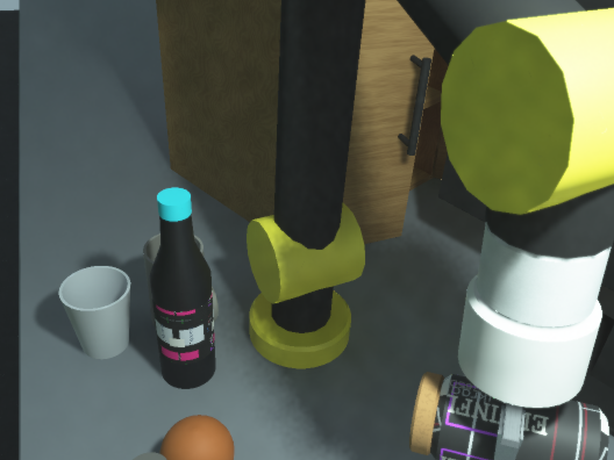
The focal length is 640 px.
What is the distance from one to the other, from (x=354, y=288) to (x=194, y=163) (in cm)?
33.7

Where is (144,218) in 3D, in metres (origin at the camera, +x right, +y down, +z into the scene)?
(-0.239, -0.016, 0.946)

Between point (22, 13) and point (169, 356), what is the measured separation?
4.264 feet

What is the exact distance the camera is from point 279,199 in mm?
634

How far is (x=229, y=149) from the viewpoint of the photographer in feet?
3.001

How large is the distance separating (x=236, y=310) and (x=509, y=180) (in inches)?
21.31

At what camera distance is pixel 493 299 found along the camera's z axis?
36.3 centimetres

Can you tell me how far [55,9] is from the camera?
5.446ft

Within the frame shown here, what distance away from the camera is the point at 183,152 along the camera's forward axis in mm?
1013

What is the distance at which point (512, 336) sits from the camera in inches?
14.01

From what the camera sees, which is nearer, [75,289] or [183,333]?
[183,333]

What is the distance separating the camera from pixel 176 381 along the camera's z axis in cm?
69.1

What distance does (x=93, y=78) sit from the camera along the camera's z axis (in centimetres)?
133.5

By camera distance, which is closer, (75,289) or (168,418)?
(168,418)

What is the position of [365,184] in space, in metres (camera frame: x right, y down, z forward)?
(0.079, -0.062, 0.853)

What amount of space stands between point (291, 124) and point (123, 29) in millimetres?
1158
